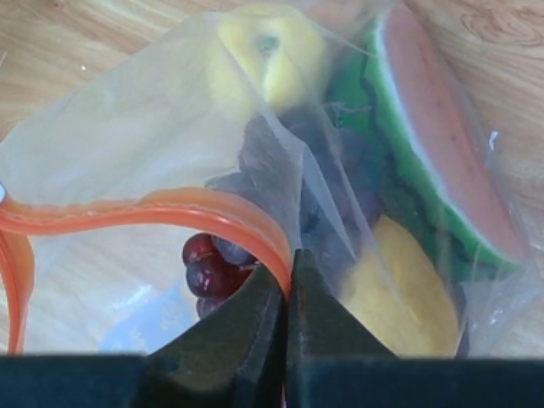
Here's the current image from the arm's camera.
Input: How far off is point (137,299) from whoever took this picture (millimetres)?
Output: 386 millimetres.
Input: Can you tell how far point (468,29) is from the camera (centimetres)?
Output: 31.1 centimetres.
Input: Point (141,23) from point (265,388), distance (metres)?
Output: 0.373 metres.
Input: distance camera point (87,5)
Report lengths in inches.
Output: 15.4 inches.
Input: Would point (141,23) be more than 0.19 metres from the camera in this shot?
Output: Yes.
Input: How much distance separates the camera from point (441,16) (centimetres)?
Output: 31.5 centimetres.
